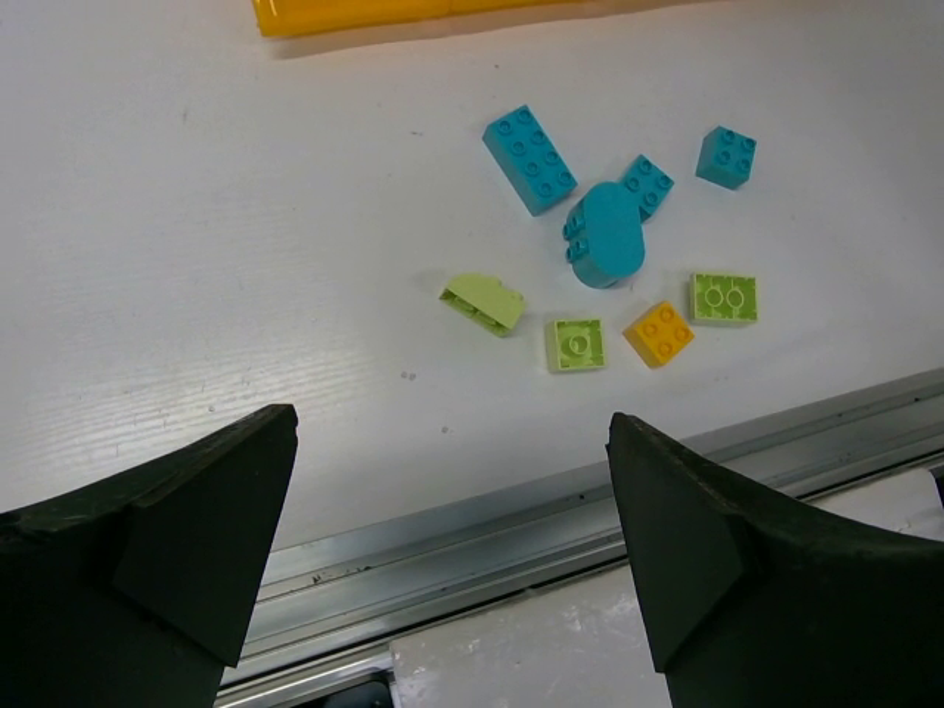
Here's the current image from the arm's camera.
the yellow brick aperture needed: 37 mm.
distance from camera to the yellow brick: 379 mm.
